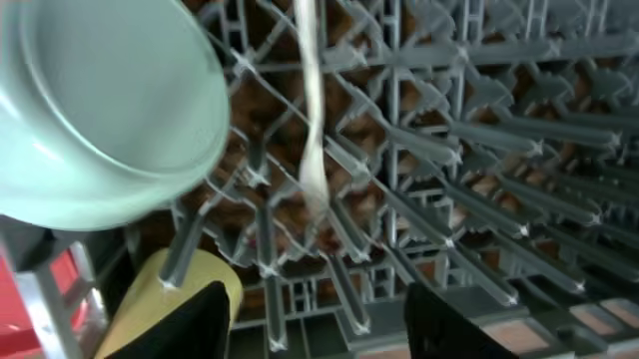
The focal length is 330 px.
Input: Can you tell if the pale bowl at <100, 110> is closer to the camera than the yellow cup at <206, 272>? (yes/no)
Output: yes
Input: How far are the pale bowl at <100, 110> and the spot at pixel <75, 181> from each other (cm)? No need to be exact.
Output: 3 centimeters
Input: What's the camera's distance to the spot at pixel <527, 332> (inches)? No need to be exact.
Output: 9 inches
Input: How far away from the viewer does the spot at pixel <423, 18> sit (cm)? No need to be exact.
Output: 22 centimeters
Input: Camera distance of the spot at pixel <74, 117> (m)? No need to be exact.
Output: 0.10 meters
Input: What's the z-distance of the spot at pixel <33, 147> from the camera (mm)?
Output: 102 millimeters
